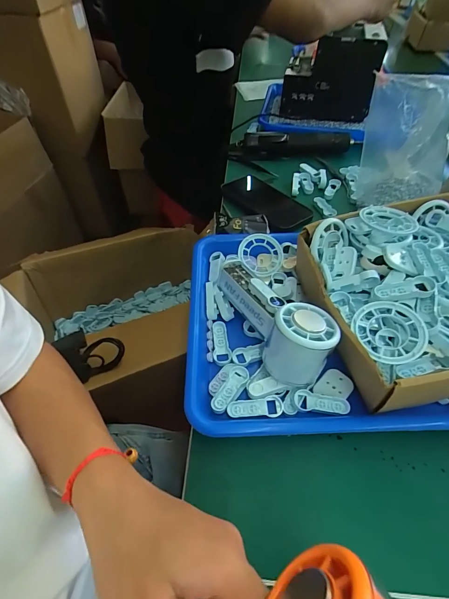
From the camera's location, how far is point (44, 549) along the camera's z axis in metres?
0.21

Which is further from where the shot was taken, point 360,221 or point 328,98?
point 328,98

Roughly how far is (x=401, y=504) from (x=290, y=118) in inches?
26.58

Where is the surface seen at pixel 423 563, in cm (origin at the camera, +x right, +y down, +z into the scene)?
(14.5, 19.2, 22.6)

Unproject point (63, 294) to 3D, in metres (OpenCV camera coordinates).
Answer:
(-0.398, -0.012, 0.767)

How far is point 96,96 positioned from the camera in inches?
53.53

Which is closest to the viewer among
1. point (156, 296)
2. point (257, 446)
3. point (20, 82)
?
point (257, 446)

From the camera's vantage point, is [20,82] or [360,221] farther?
[20,82]

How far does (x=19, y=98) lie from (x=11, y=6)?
225 millimetres

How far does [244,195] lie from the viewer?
2.644 feet

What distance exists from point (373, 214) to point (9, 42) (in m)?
1.19

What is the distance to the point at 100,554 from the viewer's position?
0.526ft

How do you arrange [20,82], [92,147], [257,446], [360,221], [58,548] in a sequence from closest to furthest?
[58,548]
[257,446]
[360,221]
[20,82]
[92,147]

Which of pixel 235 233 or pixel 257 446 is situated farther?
pixel 235 233

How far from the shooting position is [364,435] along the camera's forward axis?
281 mm

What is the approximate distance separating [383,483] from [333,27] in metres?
0.68

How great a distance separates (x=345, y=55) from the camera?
55.5cm

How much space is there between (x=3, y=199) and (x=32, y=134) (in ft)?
0.80

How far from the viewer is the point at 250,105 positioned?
2.539 ft

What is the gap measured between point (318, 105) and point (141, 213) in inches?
36.61

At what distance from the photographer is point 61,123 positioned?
3.747 ft

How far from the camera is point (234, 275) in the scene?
13.75 inches

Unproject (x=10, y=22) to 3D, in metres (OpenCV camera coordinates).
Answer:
(-0.611, -0.788, 0.885)
